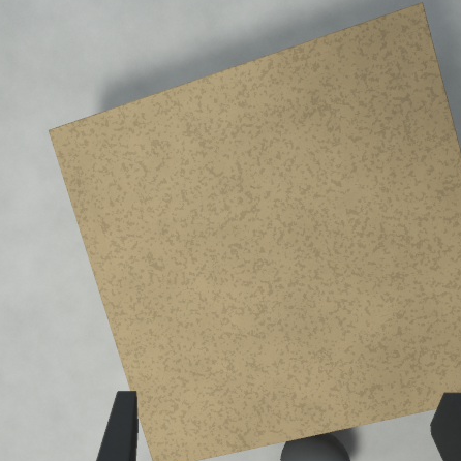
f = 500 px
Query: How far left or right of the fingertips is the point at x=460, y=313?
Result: 6.1 inches right, roughly.
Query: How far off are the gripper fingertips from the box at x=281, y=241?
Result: Approximately 8.3 inches.
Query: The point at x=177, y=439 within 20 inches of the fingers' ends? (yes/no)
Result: Yes
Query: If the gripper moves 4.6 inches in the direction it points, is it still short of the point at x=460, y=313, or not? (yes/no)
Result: Yes
